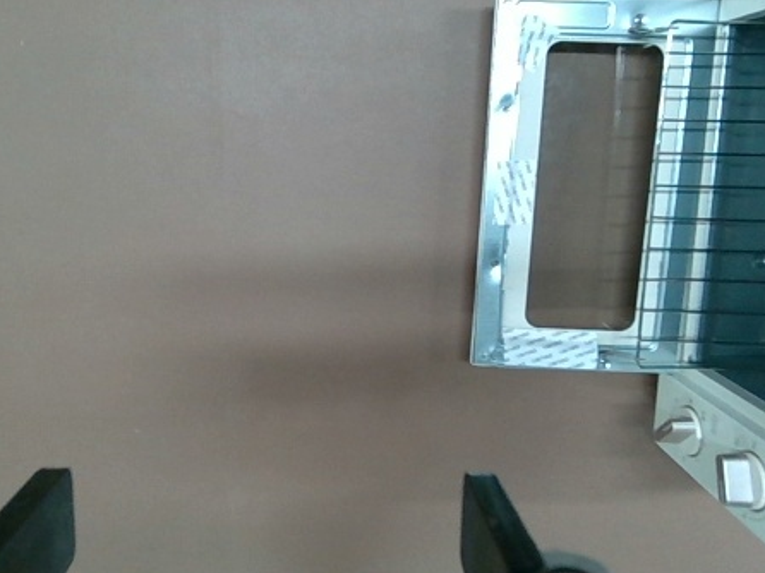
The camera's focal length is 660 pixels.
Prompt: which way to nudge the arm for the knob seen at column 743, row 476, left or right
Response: right

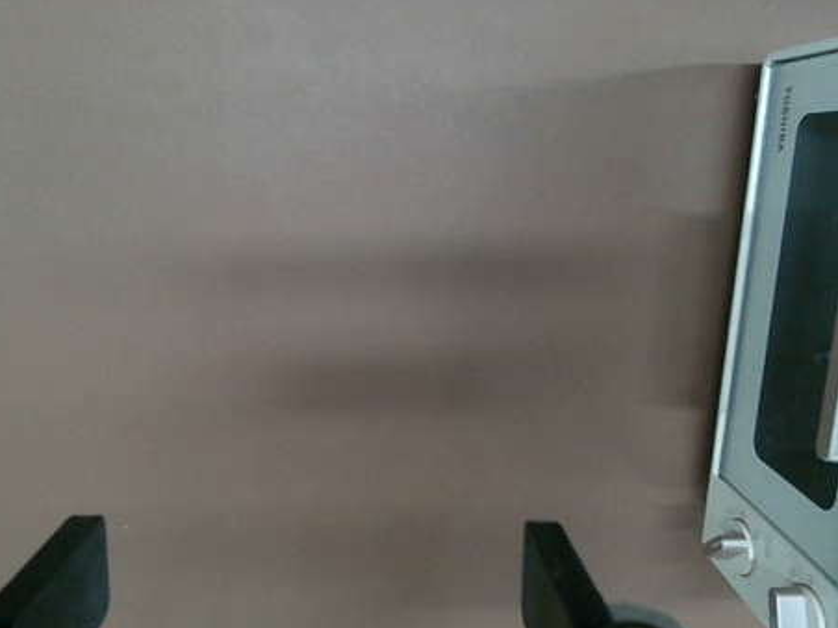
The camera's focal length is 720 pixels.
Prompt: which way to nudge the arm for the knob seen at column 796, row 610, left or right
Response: right

